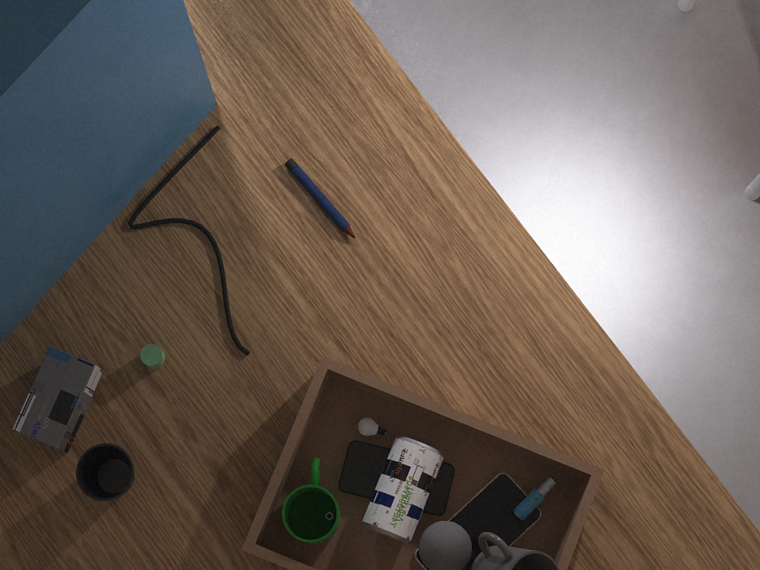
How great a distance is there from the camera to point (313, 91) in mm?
2077

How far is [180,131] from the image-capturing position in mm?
2018

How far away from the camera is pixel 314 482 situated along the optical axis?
190.2 centimetres

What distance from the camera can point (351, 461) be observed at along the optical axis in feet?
6.463

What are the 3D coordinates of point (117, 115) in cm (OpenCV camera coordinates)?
(-30.5, -19.7, 178.2)

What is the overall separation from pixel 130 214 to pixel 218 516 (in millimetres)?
417

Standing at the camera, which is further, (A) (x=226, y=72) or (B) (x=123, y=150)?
(A) (x=226, y=72)

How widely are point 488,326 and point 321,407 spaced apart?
0.244 meters

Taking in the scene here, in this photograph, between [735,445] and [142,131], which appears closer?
[142,131]

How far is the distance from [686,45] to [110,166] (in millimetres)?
1364

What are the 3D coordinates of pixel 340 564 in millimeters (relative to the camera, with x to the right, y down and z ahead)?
(-50, 357, 1953)

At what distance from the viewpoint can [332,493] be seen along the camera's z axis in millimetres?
1970

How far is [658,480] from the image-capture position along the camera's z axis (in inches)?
77.88

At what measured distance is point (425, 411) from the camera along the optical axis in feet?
6.392

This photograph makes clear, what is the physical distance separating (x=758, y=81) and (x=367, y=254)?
1138 millimetres

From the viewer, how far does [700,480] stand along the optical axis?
1.978m
